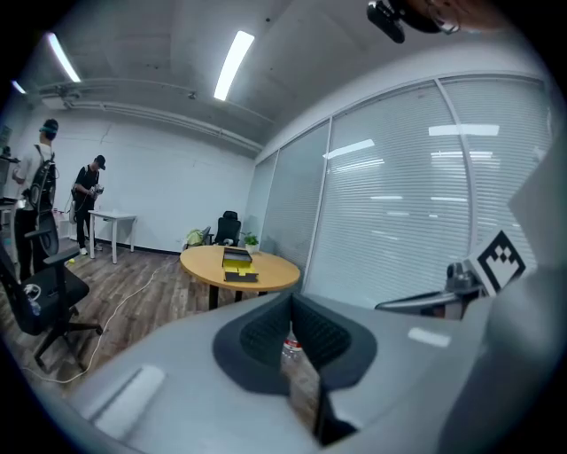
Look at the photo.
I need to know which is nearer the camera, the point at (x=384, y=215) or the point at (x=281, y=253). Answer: point at (x=384, y=215)
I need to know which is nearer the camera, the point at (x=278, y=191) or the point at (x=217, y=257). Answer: point at (x=217, y=257)
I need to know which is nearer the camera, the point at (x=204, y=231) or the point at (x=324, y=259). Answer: point at (x=324, y=259)
